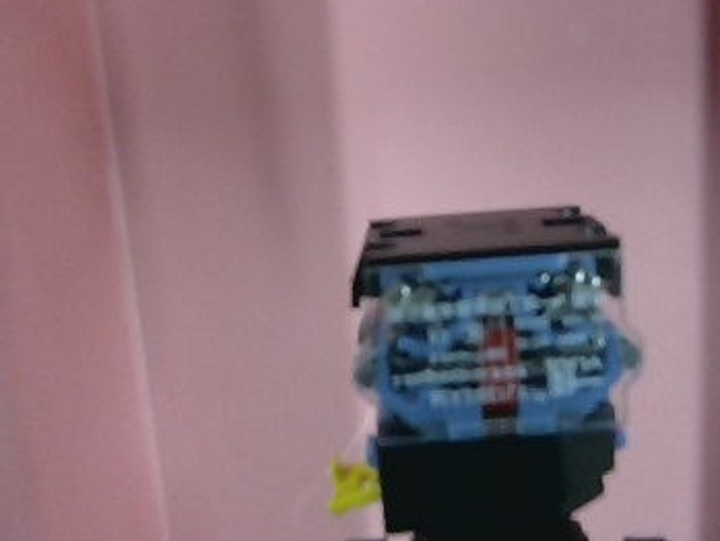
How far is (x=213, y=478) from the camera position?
27.4 centimetres

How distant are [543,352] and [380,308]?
0.021 metres

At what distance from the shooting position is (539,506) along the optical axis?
4.91 inches

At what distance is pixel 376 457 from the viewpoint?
125mm

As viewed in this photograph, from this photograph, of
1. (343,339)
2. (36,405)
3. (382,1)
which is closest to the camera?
(36,405)

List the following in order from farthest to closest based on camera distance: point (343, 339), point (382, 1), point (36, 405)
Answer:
1. point (343, 339)
2. point (382, 1)
3. point (36, 405)

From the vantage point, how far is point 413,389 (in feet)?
0.396

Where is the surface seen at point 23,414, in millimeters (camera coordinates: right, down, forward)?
(-69, 29, 203)

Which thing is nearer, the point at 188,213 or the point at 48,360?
the point at 48,360

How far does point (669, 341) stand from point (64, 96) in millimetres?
174

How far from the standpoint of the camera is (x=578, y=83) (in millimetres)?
251

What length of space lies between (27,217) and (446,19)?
0.114 m

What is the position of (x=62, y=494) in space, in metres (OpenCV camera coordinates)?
(-0.066, 0.050, 0.219)

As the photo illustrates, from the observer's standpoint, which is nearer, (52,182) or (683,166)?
(52,182)

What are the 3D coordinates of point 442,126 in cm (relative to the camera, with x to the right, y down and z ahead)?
(2.2, -3.8, 25.4)

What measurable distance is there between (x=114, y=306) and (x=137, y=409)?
0.031m

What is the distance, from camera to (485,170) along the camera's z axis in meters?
0.257

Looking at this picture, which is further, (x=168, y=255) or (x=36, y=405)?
(x=168, y=255)

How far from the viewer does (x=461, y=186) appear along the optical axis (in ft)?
0.846

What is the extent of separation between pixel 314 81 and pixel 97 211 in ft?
0.210

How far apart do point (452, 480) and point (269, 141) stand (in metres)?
0.148

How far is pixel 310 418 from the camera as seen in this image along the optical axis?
271mm

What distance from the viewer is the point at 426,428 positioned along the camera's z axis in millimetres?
122
